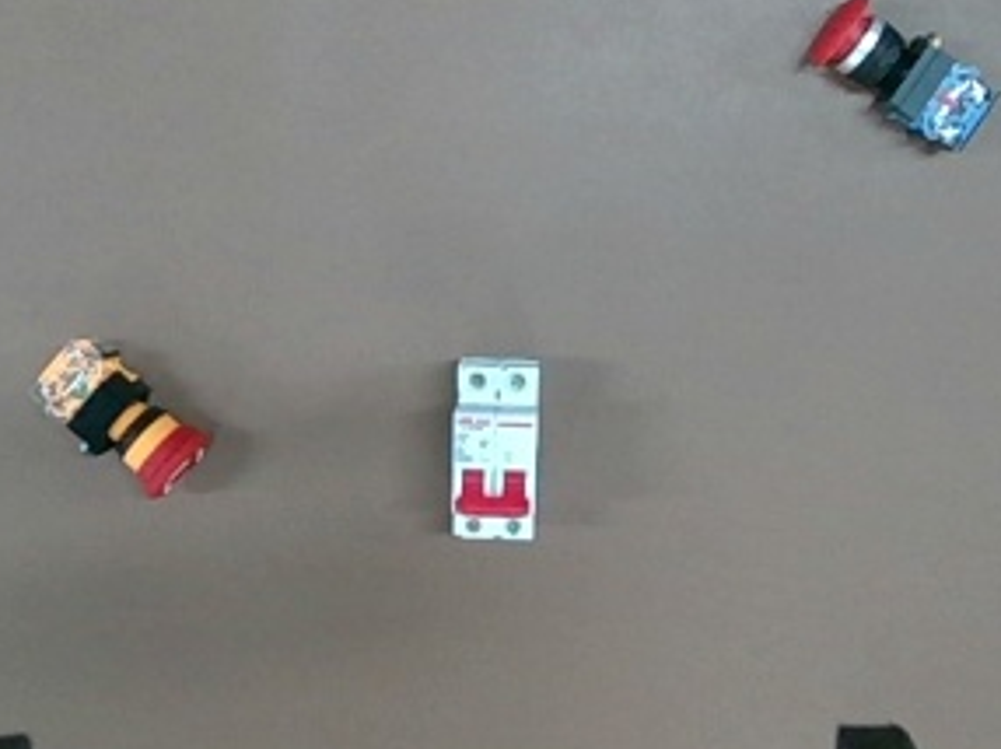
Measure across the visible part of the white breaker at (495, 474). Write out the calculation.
Actual span ≈ 7.7 cm
Endpoints: (495, 358), (495, 537)
Span in pixels = 537 − 358 = 179 px
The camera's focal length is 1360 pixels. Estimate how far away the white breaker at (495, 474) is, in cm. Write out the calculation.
Distance = focal length × actual span / span in pixels = 1360 × 7.7 / 179 = 58.5 cm
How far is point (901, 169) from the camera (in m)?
0.623
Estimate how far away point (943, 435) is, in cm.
63.1
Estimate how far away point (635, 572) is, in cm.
63.8
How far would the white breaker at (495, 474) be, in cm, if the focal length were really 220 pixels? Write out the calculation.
Distance = focal length × actual span / span in pixels = 220 × 7.7 / 179 = 9.5 cm
